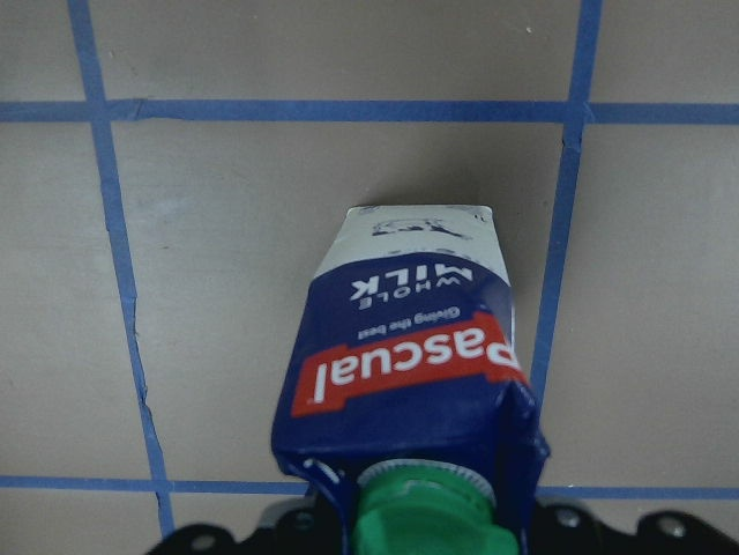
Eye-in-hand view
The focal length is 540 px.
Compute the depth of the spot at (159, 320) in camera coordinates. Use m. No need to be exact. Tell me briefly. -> Approximately 0.31 m.
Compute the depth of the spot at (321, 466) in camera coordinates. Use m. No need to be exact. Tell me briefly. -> Approximately 0.11 m.
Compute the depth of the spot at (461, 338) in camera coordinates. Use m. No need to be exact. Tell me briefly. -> Approximately 0.13 m.
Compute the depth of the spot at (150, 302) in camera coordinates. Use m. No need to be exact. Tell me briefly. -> Approximately 0.30 m.
